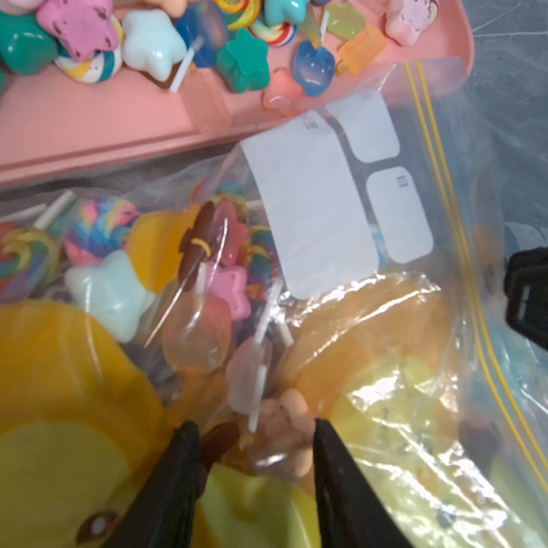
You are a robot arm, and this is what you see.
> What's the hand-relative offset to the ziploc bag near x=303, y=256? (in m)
0.013 meters to the right, 0.046 meters up, 0.021 meters forward
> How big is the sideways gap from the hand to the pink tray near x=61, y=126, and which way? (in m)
0.070 meters to the left
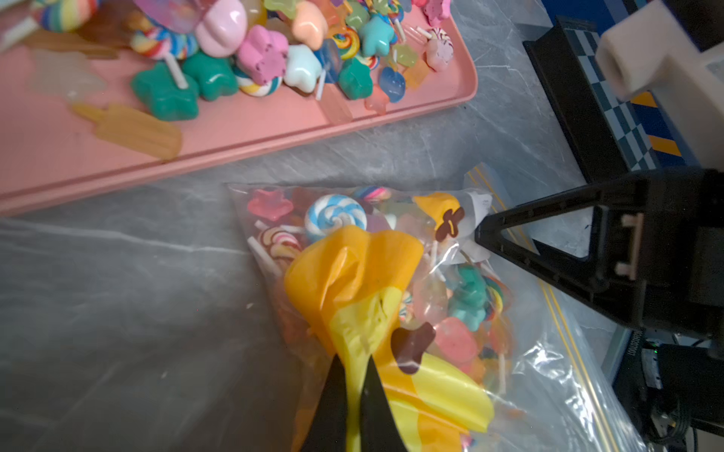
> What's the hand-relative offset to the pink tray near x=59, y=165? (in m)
0.104 meters to the left, 0.064 meters up, 0.026 meters forward
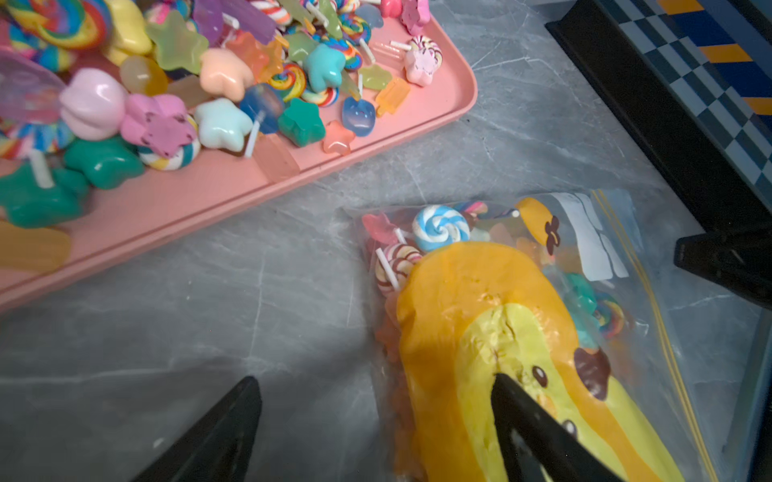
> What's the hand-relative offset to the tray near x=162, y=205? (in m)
0.089 meters to the left, 0.049 meters up, 0.043 meters forward
